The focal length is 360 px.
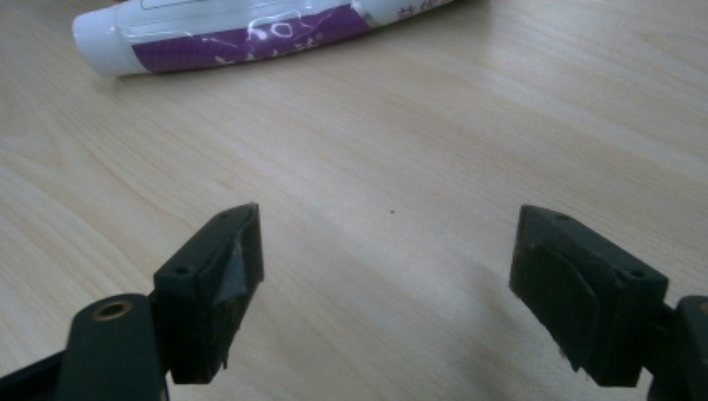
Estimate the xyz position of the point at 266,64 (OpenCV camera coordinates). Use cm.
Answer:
(-4.2, -6.5, 17.4)

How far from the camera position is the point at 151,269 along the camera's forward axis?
133 mm

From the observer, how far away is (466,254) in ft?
0.408

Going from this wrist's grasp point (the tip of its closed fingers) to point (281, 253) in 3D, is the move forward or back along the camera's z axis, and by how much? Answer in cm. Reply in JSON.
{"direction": "forward", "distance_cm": 1.9}

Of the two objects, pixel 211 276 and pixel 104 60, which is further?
pixel 104 60

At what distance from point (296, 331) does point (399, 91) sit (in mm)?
107

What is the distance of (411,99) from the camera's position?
156mm

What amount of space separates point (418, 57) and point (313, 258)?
0.104m

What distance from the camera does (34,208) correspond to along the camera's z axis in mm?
150

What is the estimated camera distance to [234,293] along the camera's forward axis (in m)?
0.077

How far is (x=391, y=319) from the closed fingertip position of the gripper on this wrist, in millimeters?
33

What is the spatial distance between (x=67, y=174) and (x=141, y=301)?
130 mm

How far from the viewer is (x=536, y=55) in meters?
0.161

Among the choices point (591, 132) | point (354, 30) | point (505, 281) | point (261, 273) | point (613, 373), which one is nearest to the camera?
point (613, 373)

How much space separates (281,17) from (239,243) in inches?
4.75

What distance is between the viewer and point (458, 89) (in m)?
0.157

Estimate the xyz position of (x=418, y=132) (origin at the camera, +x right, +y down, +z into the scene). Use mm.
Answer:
(26, -27, 148)

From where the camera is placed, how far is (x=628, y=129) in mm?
140

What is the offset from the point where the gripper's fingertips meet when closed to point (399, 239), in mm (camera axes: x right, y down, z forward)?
(8, 7, 17)

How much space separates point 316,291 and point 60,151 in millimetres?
136

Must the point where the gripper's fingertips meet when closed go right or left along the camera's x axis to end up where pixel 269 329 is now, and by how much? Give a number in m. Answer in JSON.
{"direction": "left", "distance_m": 0.036}

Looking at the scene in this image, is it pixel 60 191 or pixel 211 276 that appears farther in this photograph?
pixel 60 191

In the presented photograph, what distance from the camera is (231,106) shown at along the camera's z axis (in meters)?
0.164

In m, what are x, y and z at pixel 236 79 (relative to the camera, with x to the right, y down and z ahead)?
(-0.055, -0.057, 0.171)

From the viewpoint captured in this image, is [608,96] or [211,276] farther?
[608,96]

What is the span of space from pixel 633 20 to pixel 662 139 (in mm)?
66

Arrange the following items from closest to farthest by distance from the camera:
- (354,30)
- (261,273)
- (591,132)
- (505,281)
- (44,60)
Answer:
(261,273) → (505,281) → (591,132) → (354,30) → (44,60)
